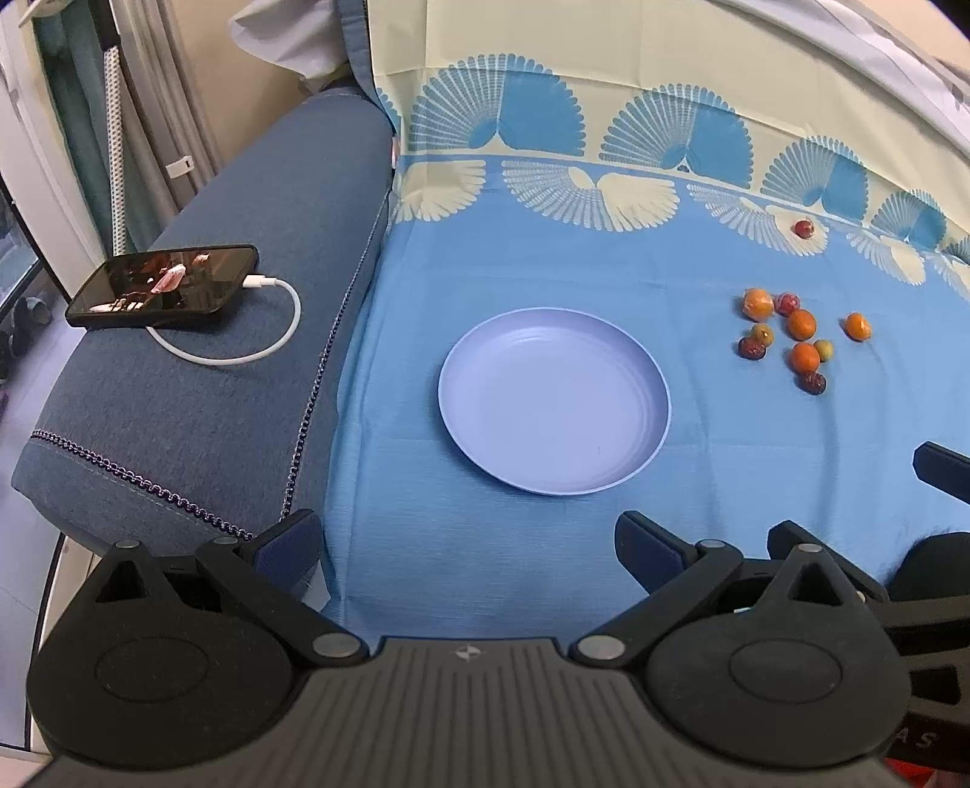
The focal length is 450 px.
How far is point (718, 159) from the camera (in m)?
0.581
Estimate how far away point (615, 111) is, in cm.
55.4
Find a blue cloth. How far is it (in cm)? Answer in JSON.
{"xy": [436, 548], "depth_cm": 32.1}
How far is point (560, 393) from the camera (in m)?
0.396
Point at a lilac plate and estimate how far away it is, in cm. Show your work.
Pixel: (553, 400)
Edge pixels: (439, 401), (669, 401)
Size in the image = 669 - 439 = 230 px
Actual size: about 19.9 cm
Distance from the camera = focal length * actual size / size in the image = 450 * 19.9 / 230 = 38.9 cm
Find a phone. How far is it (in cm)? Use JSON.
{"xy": [173, 288], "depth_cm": 25.4}
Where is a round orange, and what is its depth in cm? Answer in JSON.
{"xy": [799, 323], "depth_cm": 42.0}
